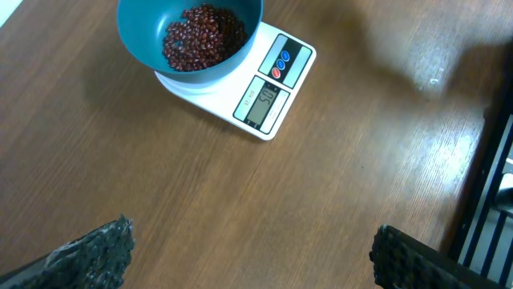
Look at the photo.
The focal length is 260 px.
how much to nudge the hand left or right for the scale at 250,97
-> 9 mm left.
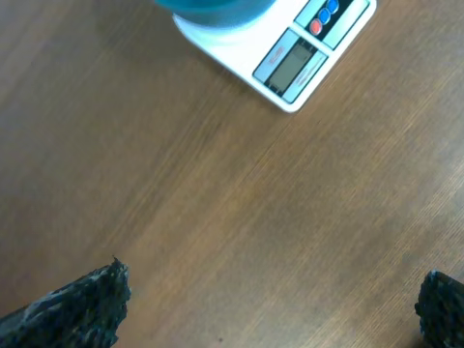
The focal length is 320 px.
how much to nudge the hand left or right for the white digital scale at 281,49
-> 3 mm right.
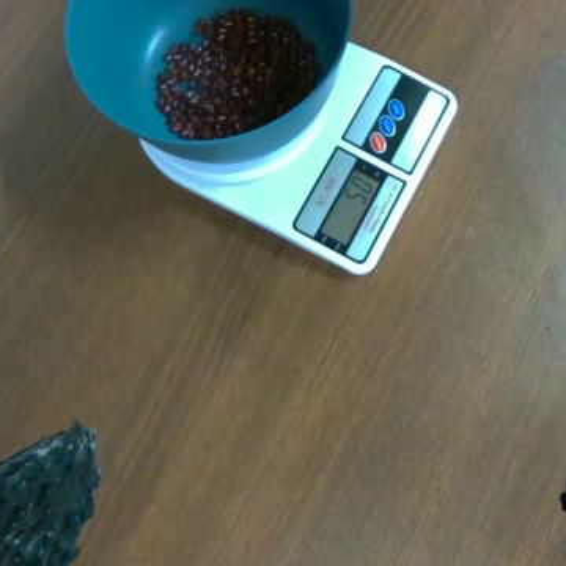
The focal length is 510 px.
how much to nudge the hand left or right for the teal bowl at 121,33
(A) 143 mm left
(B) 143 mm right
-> A
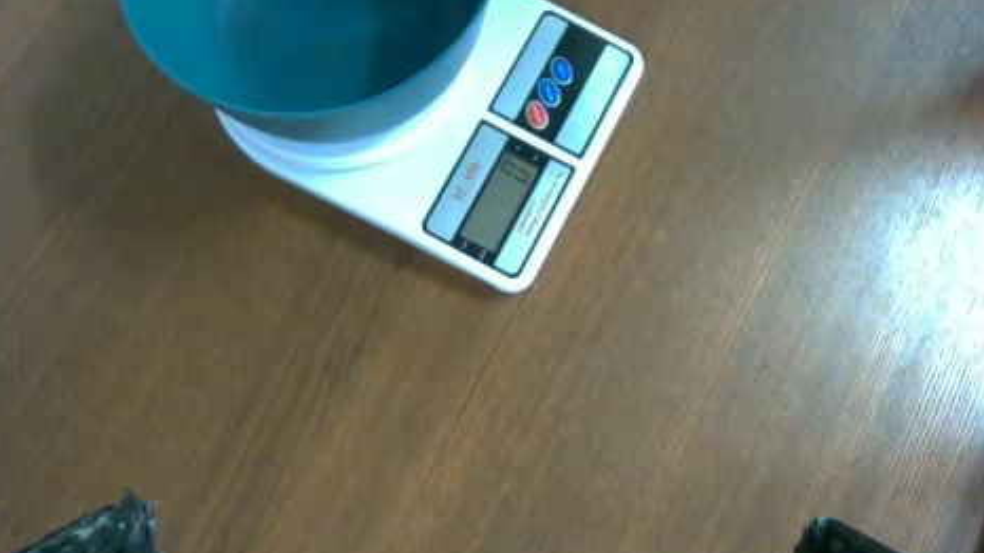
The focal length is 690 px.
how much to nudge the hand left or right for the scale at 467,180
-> 9 mm left.
